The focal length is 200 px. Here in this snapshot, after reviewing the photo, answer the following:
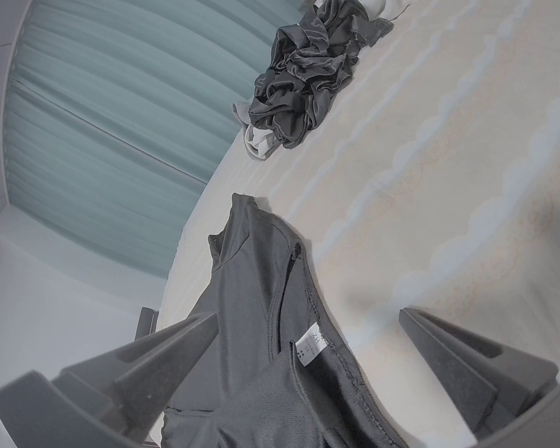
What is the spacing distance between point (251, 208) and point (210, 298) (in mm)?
194

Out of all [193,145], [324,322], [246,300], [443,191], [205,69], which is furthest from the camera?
[193,145]

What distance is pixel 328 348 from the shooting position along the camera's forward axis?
0.398 feet

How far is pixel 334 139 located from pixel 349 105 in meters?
0.056

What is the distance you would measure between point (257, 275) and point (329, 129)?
0.203 meters

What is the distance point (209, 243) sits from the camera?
0.409 meters

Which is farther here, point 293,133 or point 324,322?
point 293,133

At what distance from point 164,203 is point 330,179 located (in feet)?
6.426

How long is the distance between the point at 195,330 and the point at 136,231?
2.364 m

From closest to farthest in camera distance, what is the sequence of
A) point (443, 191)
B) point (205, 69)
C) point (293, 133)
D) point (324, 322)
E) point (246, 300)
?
point (443, 191) → point (324, 322) → point (246, 300) → point (293, 133) → point (205, 69)

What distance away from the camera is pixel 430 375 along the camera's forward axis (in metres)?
0.066

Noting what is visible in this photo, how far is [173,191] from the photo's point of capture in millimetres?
1709

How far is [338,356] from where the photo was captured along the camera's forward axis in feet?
0.372

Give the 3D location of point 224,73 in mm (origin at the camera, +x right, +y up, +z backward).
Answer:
(-422, 1063, -1184)

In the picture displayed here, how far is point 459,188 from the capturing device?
0.284 feet

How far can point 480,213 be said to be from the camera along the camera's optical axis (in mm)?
73

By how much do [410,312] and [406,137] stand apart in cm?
13.1

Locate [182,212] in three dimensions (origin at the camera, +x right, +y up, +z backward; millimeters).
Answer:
(-962, 108, -1868)

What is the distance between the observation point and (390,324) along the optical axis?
0.314 feet

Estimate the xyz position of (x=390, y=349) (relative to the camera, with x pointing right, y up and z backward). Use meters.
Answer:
(0.059, -0.071, -0.089)

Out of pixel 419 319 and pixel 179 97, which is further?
pixel 179 97

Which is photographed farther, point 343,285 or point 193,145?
point 193,145

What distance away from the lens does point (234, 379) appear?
19.3 cm
